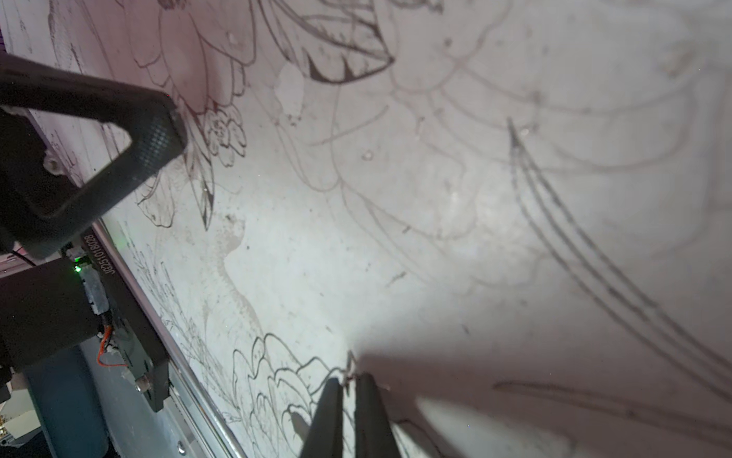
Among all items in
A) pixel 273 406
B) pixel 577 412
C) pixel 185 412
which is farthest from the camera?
pixel 185 412

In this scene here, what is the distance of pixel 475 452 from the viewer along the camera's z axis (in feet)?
0.277

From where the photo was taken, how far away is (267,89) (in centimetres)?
9.0

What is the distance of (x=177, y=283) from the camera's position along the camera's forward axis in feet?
0.605

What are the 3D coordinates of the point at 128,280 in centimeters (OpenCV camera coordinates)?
(-16.9, 3.3, 24.6)

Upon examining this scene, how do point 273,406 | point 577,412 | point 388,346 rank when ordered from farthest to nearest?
point 273,406 → point 388,346 → point 577,412

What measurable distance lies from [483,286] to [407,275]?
0.017 meters

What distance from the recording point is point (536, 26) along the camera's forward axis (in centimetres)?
4.9

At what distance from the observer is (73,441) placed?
1.841 feet

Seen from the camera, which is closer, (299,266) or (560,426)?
(560,426)

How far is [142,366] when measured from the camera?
0.246 metres

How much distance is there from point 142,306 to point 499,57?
0.267 metres

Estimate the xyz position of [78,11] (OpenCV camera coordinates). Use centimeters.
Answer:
(-14.5, -10.1, 16.1)

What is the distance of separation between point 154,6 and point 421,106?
0.360 ft

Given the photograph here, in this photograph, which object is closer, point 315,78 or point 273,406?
point 315,78

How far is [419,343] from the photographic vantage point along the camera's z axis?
0.085 m

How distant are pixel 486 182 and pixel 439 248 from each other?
0.054ft

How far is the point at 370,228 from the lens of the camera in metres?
0.083

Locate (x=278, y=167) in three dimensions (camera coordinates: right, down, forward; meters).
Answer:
(-0.025, -0.017, 0.097)

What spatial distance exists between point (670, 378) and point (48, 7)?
1.008ft

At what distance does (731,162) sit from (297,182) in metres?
0.080

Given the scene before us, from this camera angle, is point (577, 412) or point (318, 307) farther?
point (318, 307)

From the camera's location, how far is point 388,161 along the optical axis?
73 mm
